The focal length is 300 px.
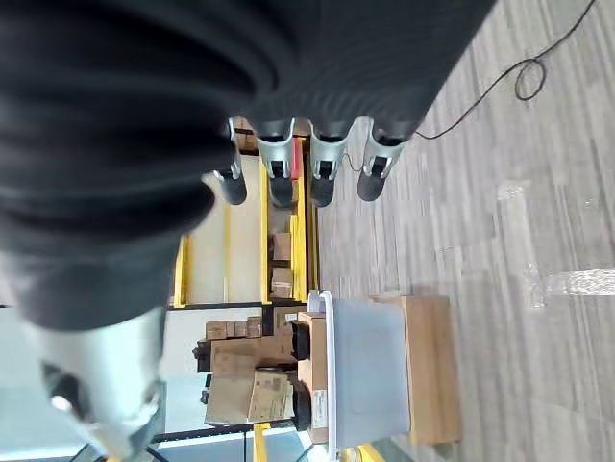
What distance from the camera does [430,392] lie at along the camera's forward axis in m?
1.106

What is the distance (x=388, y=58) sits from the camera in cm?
7.3

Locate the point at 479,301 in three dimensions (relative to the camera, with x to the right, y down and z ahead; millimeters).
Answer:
(678, 206, 1097)

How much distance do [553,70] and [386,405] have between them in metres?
1.145

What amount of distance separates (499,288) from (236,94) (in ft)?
3.934

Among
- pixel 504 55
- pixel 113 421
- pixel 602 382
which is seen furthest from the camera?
pixel 504 55

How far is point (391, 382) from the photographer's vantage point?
3.578ft

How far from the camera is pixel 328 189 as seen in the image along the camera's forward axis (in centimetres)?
18.2

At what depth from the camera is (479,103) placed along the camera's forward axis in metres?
1.083

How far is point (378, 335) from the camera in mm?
1100

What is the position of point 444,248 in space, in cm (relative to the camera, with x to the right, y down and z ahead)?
(64.4, 1.7, 127.9)

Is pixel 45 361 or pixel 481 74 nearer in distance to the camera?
pixel 45 361

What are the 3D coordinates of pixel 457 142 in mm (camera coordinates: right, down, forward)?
(659, -403, 1204)

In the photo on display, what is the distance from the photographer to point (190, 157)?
0.058m

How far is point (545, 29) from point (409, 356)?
3.567 feet

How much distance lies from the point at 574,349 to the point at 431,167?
857 mm

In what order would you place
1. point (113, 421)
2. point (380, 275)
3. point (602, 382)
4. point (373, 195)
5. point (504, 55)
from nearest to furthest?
1. point (113, 421)
2. point (373, 195)
3. point (602, 382)
4. point (504, 55)
5. point (380, 275)

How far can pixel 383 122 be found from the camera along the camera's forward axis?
4.13 inches

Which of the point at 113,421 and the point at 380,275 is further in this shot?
the point at 380,275

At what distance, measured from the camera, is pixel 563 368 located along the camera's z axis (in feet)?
2.648

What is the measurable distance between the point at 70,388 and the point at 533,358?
1.163m

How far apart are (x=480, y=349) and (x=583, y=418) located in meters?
0.351
